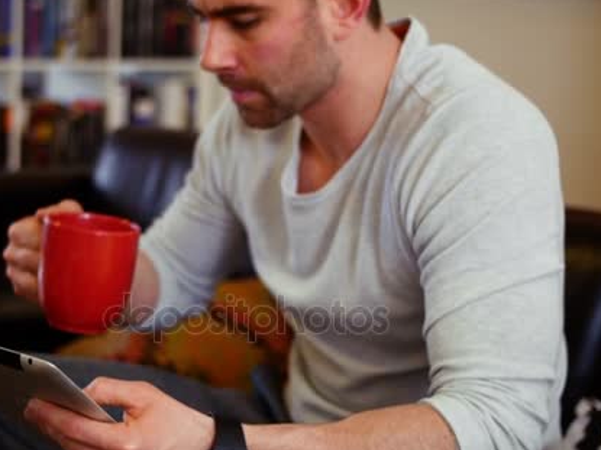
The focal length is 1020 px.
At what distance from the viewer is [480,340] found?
94 centimetres

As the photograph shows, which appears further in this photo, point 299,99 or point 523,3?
point 523,3

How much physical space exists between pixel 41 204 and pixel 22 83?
1.37 m

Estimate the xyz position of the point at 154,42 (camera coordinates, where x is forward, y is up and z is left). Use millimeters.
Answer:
(3469, 627, 502)

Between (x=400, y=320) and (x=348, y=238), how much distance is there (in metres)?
0.11

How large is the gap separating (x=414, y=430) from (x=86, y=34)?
9.31ft

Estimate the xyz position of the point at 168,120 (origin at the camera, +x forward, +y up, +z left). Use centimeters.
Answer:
(351, 36, 46)

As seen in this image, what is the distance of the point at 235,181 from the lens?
4.57 feet

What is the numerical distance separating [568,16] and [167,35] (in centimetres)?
144

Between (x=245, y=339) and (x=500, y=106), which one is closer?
(x=500, y=106)

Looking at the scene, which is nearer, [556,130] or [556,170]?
[556,170]

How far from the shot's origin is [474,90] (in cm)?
109

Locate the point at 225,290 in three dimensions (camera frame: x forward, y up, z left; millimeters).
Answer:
(1725, -111, 128)

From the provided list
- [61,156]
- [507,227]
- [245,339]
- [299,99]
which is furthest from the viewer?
[61,156]

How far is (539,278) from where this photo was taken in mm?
970

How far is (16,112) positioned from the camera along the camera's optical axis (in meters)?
3.48

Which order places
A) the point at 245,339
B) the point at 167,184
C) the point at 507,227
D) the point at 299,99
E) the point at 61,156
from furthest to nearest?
the point at 61,156, the point at 167,184, the point at 245,339, the point at 299,99, the point at 507,227

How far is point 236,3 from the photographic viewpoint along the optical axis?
116cm

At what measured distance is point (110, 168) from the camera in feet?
8.16

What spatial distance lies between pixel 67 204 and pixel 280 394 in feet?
1.35

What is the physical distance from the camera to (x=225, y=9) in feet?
3.84

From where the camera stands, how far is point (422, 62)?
119 centimetres

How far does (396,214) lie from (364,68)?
0.21 m
